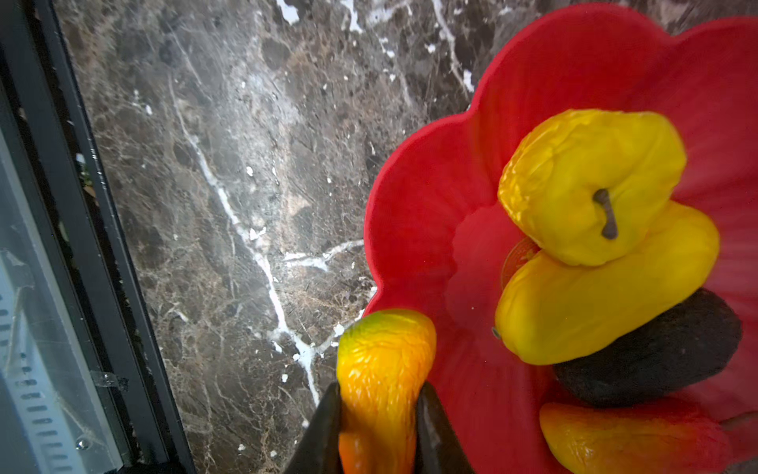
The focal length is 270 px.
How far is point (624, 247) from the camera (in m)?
0.097
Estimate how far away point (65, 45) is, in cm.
16.8
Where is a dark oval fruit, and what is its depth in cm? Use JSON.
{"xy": [680, 349], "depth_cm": 13.6}
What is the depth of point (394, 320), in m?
0.093
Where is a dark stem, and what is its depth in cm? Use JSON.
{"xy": [601, 198], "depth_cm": 9.2}
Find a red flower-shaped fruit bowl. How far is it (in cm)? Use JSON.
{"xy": [593, 56], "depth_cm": 10.9}
